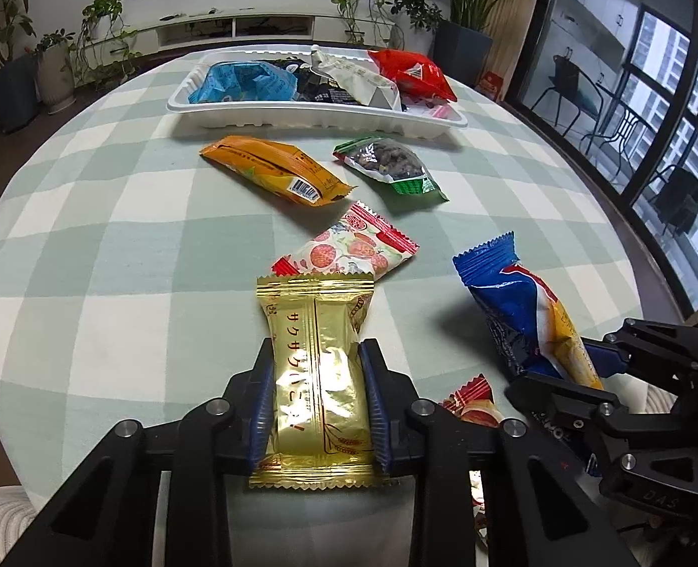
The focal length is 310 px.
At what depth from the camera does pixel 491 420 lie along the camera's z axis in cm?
10.7

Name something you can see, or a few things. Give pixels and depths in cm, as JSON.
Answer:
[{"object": "white tray", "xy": [318, 116], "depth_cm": 22.7}, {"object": "gold snack packet", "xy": [316, 310], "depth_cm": 12.1}, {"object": "strawberry-print packet", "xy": [354, 249], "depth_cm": 14.9}, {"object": "orange packet", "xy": [273, 174], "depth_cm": 16.8}]

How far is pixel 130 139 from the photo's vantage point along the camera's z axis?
20.4 centimetres

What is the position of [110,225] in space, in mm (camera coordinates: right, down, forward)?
(-147, -35, 148)

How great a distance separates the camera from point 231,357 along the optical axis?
0.122 m

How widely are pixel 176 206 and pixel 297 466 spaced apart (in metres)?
0.160

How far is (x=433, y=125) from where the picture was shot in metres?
0.246

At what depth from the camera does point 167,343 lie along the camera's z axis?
4.66 inches

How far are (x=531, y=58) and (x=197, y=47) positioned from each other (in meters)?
2.595

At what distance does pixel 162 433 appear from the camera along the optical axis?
0.217 ft

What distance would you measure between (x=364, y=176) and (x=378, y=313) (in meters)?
0.110

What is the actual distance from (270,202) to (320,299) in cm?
8.6

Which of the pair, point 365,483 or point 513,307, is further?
point 513,307

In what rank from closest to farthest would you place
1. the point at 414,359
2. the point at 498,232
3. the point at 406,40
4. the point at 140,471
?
the point at 140,471 → the point at 414,359 → the point at 498,232 → the point at 406,40

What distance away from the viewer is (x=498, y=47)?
66.76 inches

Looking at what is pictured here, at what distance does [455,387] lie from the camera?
0.131 meters

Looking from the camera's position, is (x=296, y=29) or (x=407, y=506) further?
(x=296, y=29)

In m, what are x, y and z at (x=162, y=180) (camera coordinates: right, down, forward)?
(-0.128, -0.071, 0.178)
